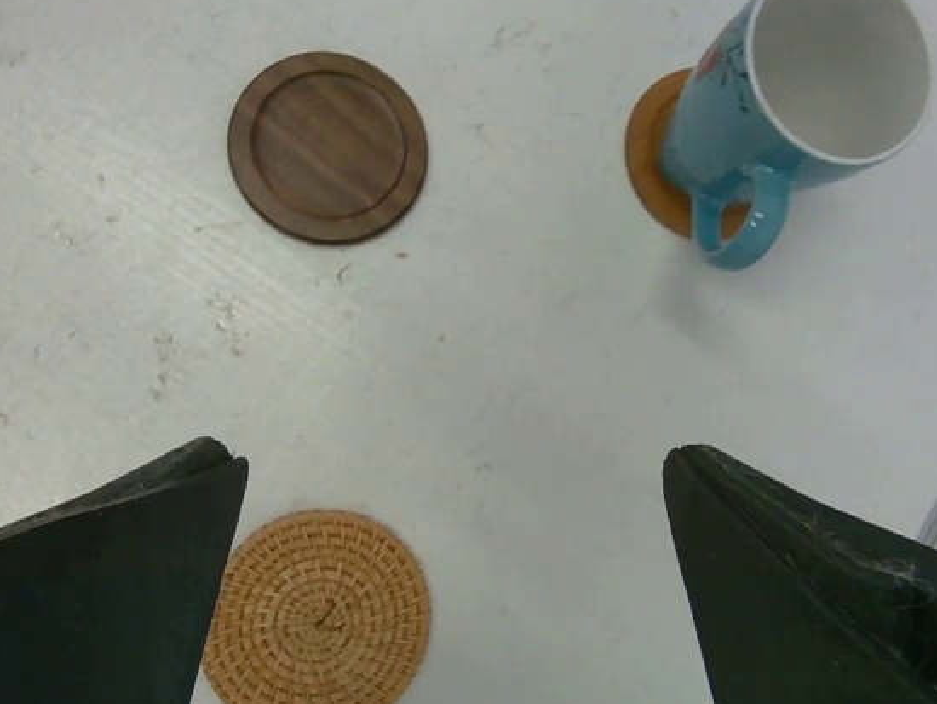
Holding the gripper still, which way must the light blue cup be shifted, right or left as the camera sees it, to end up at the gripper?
Left

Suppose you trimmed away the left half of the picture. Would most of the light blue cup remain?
Yes

